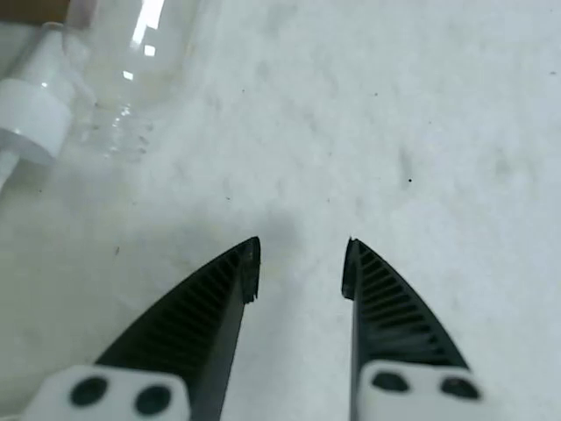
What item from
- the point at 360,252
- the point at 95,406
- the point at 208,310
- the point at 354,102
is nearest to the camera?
the point at 95,406

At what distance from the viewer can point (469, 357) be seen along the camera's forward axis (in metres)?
0.15

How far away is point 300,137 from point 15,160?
0.10 meters

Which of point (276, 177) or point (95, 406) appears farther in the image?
point (276, 177)

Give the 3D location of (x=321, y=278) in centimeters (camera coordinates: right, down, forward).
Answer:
(1.1, 2.5, 14.7)

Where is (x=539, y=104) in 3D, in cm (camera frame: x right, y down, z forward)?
(10.6, -4.5, 16.9)

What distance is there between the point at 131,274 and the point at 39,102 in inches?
2.50

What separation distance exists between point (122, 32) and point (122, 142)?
0.04 m

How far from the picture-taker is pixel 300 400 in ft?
0.46

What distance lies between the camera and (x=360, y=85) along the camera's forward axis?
0.16 metres

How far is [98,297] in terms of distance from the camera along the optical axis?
5.32 inches

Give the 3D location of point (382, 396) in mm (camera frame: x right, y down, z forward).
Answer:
(17, 34, 72)

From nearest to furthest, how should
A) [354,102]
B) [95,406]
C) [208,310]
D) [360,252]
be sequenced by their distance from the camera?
[95,406]
[208,310]
[360,252]
[354,102]

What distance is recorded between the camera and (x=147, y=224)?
0.14 meters

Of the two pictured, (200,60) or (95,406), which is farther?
(200,60)

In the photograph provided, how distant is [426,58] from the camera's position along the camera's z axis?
6.45 inches

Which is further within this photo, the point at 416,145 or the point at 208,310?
the point at 416,145

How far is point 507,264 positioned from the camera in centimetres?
15.9

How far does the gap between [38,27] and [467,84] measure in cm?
16.6

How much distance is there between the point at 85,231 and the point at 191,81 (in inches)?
2.60

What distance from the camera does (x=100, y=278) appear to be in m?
0.14

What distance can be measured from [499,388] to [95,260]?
15.7cm

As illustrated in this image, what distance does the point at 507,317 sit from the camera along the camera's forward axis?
156 millimetres
